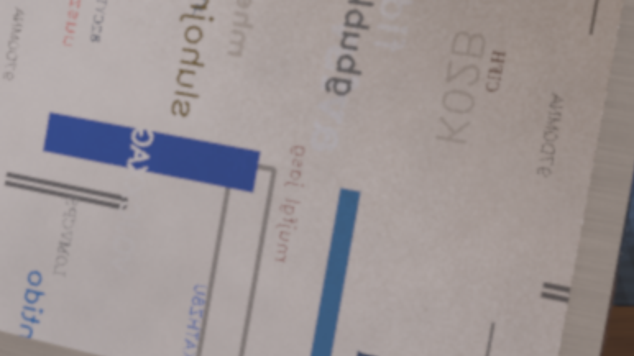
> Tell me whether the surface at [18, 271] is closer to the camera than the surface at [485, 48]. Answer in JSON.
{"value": false}
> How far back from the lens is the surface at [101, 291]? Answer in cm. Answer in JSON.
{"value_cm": 30.6}
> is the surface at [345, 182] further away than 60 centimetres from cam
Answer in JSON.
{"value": false}
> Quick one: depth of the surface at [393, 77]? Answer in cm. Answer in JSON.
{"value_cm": 28.0}
